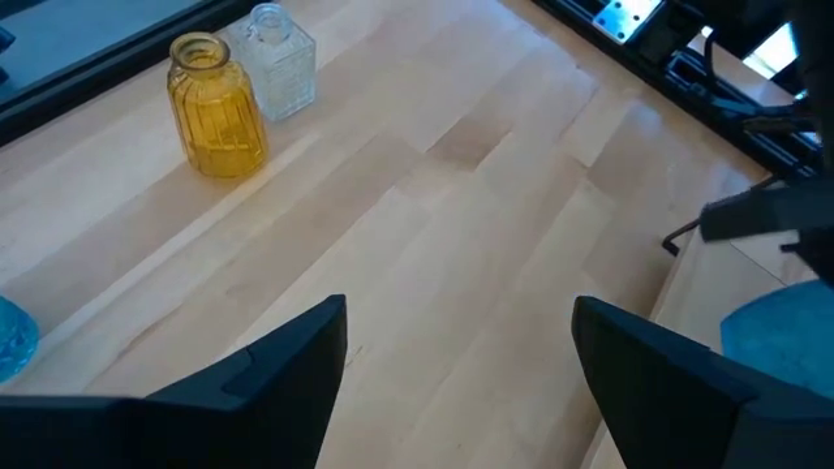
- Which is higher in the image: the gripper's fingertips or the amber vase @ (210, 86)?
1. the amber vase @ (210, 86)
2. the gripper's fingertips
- 1.
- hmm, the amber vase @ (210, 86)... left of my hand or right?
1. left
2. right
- 1.
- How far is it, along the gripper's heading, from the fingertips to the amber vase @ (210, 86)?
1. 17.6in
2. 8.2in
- 2.
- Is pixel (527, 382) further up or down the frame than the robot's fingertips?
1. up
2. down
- 2.
